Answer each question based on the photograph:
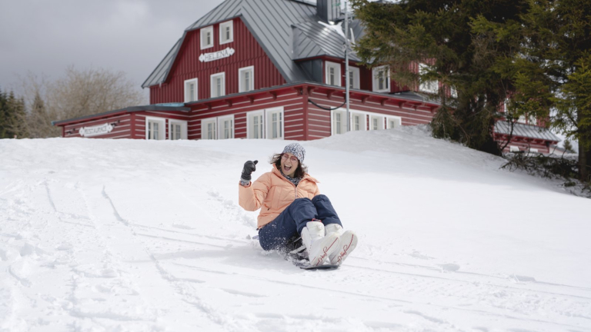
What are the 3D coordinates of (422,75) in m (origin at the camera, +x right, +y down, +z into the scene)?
(3.50, -2.50, 16.36)

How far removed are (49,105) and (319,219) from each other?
43872mm

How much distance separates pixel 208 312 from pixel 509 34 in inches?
527

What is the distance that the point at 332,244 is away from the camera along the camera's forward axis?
189 inches

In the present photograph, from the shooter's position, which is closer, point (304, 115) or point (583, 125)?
point (583, 125)

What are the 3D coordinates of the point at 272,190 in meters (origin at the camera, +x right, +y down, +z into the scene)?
(-0.22, 0.23, 5.55)

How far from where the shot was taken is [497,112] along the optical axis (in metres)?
16.8

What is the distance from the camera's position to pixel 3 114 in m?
49.5

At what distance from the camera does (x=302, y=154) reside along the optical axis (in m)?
5.59

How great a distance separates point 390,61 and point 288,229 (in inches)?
509

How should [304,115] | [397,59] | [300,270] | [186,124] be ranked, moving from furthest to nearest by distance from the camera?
[186,124], [304,115], [397,59], [300,270]

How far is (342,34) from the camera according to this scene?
90.8ft

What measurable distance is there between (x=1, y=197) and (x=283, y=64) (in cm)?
1729

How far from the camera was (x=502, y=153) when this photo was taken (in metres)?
18.1

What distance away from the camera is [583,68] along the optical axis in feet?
42.0

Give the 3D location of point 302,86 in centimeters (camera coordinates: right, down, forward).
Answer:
(25, -305, 2272)

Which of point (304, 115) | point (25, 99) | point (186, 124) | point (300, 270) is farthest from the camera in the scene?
point (25, 99)

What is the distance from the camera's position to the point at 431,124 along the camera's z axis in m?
18.1

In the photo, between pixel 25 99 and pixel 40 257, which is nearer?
pixel 40 257

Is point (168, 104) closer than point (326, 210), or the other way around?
point (326, 210)

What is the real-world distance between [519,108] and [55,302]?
13.0 metres

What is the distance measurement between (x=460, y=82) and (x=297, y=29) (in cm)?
1177

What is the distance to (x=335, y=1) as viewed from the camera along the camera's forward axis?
95.5 ft
